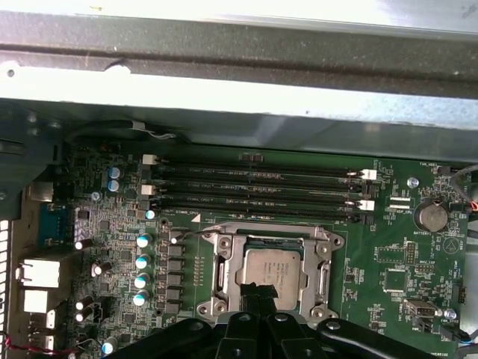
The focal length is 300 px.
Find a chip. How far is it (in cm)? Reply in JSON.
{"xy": [130, 317], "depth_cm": 21.3}
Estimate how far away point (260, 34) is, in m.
0.062
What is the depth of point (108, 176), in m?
0.209
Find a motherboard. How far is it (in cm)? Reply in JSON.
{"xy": [357, 238], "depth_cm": 21.4}
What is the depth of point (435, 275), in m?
0.215
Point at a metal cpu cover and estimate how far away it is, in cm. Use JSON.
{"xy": [287, 268], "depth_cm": 20.6}
